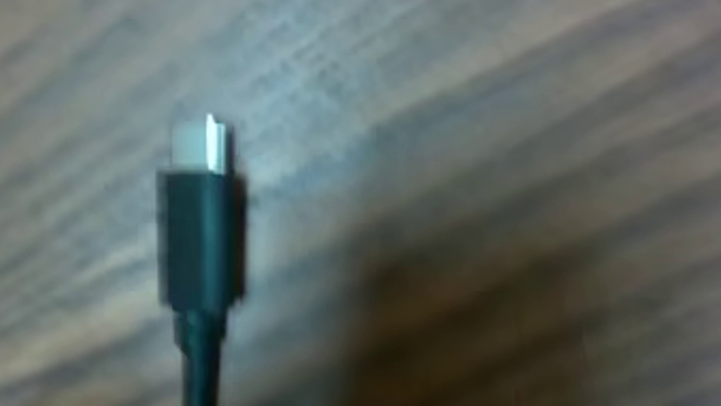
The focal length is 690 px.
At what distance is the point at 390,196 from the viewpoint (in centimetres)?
10.3

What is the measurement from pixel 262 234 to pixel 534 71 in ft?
0.146

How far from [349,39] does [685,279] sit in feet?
0.187

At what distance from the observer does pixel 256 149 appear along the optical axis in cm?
10.3

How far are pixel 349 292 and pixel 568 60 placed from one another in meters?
0.044

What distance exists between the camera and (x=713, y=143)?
0.103 metres

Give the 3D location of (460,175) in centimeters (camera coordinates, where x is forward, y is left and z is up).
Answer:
(10.3, -1.4, 0.4)

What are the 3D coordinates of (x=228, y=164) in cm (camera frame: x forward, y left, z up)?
(10.1, 2.0, 0.6)

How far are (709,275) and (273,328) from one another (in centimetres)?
6.0

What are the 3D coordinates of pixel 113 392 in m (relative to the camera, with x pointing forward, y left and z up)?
(0.101, 0.038, -0.029)

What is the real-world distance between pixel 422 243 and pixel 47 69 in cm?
6.4

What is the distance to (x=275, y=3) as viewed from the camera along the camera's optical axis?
0.105 meters

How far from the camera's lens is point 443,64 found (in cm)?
10.4

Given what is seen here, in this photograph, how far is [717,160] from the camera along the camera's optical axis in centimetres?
10.3

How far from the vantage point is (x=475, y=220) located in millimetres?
102

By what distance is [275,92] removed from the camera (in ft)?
0.340

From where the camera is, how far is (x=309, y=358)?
0.101m
